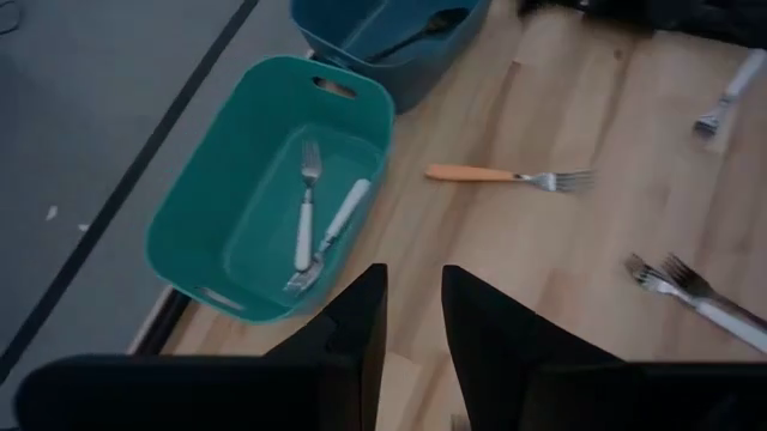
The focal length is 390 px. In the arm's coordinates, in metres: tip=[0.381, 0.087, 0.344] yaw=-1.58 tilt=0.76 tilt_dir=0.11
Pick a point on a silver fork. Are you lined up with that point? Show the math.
Silver fork: at (309, 151)
Going straight down, the gripper lands at: (433, 358)
Offset right in the picture ≈ -0.151 m
Offset up in the picture ≈ 0.266 m
Picture right, in the arm's axes = (cos(yaw), sin(yaw)) = (cos(-1.58), sin(-1.58)) = (-0.009, -1.000)
Picture up, in the arm's axes = (-sin(yaw), cos(yaw)) = (1.000, -0.009)
Move = offset right × picture right + offset up × picture up = -0.151 × (-0.009, -1.000) + 0.266 × (1.000, -0.009) = (0.267, 0.149) m
New position = tip + move = (0.381, 0.087) + (0.267, 0.149) = (0.648, 0.236) m
Length of the move = √(0.267² + 0.149²) = 0.306 m
Lined up (within 0.02 m)? 0.306 ≥ 0.02, so no
